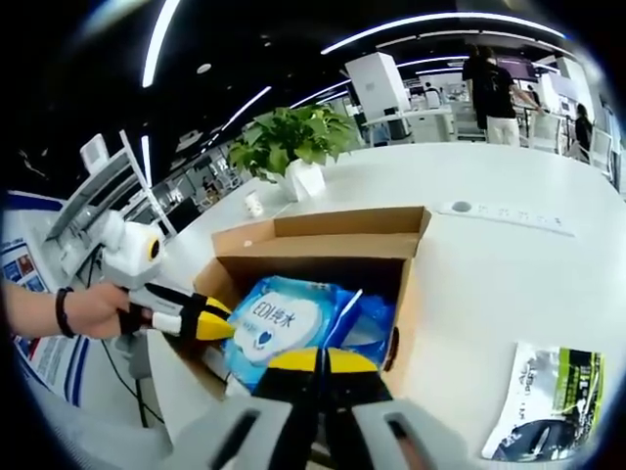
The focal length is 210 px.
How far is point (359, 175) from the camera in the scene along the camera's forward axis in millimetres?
636

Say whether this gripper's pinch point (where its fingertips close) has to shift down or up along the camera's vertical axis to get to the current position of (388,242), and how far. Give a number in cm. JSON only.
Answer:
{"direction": "up", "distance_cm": 6.7}

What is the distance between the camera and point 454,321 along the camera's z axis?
0.578 ft

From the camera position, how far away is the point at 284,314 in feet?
0.549

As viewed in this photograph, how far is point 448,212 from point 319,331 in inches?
12.57

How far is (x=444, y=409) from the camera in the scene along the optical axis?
0.113 meters

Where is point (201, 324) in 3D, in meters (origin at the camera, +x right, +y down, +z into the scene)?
(-0.126, 0.076, 0.179)

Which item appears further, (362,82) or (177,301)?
(362,82)

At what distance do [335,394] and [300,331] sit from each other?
80 millimetres

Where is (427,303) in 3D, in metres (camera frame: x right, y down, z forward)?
(0.121, 0.058, 0.209)

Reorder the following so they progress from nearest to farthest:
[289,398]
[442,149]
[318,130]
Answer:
1. [289,398]
2. [318,130]
3. [442,149]

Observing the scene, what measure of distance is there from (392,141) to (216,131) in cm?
478.4

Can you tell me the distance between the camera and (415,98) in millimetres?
3710

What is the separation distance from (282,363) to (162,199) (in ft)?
20.997

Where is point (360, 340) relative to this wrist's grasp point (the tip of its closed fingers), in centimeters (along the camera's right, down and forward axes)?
(1.7, 1.0, 1.4)

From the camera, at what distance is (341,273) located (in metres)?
0.197

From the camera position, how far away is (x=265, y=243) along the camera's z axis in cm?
37.0

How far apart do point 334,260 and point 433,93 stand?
5.629m

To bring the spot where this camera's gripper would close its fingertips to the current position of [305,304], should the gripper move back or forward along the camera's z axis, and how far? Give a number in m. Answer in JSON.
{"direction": "forward", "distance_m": 0.037}

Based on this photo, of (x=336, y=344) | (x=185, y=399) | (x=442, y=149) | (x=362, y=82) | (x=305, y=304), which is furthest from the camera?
(x=362, y=82)

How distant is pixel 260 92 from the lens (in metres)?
3.896

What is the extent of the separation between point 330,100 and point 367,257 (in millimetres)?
6421

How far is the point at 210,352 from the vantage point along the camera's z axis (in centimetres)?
23.3

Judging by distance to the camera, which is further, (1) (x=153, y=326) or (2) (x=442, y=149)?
(2) (x=442, y=149)

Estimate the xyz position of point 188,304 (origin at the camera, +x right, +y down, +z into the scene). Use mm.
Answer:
(-167, 65, 212)

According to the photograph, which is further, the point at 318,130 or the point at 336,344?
the point at 318,130

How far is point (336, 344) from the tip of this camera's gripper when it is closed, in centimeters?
1.2
